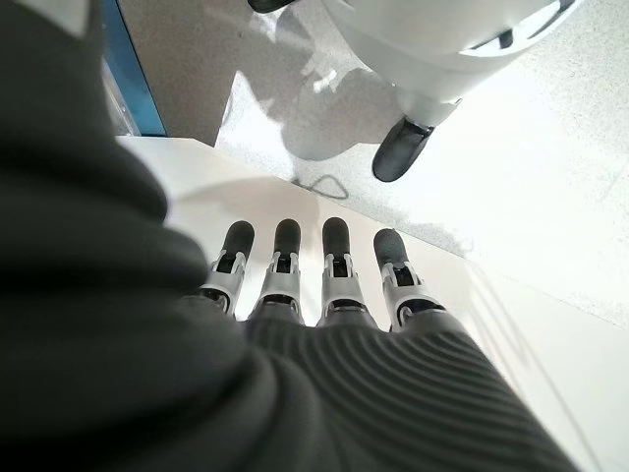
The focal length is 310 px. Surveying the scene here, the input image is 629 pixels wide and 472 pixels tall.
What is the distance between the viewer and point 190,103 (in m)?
0.61

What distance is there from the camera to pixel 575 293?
1.778 feet

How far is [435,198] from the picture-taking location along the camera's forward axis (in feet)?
1.83

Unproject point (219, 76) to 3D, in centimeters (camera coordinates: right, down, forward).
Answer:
(-13.7, -25.9, 58.0)

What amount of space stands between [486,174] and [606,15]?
242 millimetres

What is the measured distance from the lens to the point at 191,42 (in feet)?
1.88

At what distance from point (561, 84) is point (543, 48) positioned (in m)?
0.06

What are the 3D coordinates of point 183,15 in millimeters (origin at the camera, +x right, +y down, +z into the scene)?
(-194, -353, 559)

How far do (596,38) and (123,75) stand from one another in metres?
0.62

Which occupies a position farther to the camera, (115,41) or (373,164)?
(373,164)

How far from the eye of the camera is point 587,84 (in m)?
0.45

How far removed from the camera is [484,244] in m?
0.56

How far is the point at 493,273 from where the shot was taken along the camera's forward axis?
21.92 inches

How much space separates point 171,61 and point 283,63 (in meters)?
0.22

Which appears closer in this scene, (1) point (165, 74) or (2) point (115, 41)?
(2) point (115, 41)

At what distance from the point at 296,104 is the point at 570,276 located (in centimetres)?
54.8

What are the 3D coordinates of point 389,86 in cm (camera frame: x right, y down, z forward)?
(15.4, -21.3, 51.3)

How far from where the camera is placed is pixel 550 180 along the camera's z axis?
50.3 cm

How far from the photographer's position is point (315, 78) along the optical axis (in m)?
0.54

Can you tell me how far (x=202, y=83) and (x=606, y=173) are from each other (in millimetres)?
674
